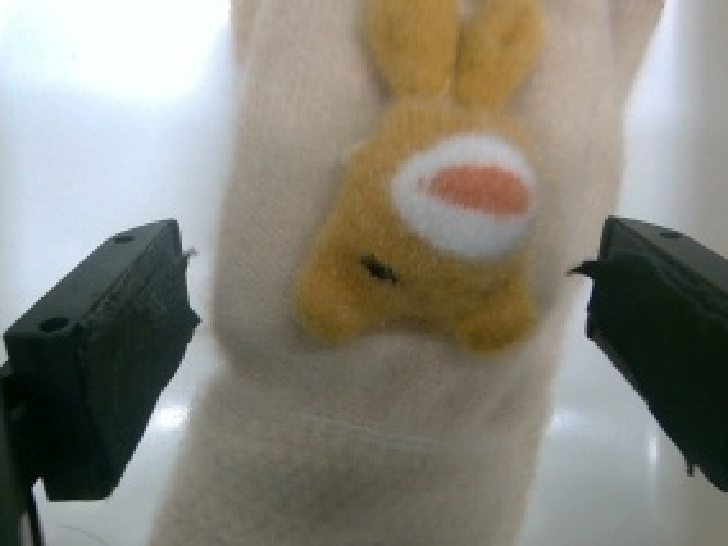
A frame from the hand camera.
the spot at pixel (296, 490) vs the spot at pixel (631, 132), which is further away
Of the spot at pixel (296, 490) and the spot at pixel (631, 132), the more distant from the viewpoint is the spot at pixel (631, 132).
how far away is the spot at pixel (144, 370) from the camera in this shot
The image puts the spot at pixel (144, 370) at a depth of 0.088 m.
How far from the camera would you say the spot at pixel (157, 483) is?
The camera sees the spot at pixel (157, 483) at a depth of 0.148 m.
Now find how far the spot at pixel (631, 132) is from the spot at pixel (144, 370).
The distance of the spot at pixel (144, 370) from the spot at pixel (631, 132) is about 0.140 m.
How much distance lies between the spot at pixel (724, 39) and the spot at pixel (296, 490), point to point?
In the real scene, the spot at pixel (724, 39) and the spot at pixel (296, 490) are separated by 0.165 m, point to point.
Estimate the camera's range to the spot at pixel (667, 516).
The spot at pixel (667, 516) lies at roughly 0.166 m from the camera.
the depth at the spot at pixel (283, 231)?
The estimated depth of the spot at pixel (283, 231) from the camera is 0.095 m.
